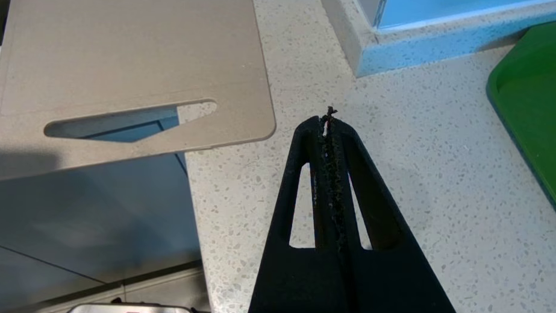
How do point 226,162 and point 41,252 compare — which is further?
point 41,252

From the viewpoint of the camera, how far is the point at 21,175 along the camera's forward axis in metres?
0.389

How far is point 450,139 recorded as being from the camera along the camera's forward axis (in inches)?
17.05

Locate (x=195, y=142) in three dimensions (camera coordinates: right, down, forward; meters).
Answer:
(-0.086, -0.015, 0.411)

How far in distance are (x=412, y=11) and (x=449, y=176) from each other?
179 mm

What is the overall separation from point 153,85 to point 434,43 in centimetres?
32.1

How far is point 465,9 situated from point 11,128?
49.9cm

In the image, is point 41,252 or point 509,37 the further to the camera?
point 41,252

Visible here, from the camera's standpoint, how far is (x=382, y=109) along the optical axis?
442 mm

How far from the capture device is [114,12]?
479mm

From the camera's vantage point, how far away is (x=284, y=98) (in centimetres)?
44.1

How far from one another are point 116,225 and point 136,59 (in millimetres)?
320

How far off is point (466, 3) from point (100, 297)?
107.8 cm

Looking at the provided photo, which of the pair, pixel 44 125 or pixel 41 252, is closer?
pixel 44 125

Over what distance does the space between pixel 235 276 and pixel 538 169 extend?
346 mm

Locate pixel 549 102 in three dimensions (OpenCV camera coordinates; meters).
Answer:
(0.333, -0.066, 0.463)

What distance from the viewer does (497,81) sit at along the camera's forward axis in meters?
0.454

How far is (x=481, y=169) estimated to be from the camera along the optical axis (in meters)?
0.420

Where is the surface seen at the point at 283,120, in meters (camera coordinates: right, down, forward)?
(0.006, -0.040, 0.430)

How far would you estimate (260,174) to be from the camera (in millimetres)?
405

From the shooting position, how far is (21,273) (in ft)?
2.504
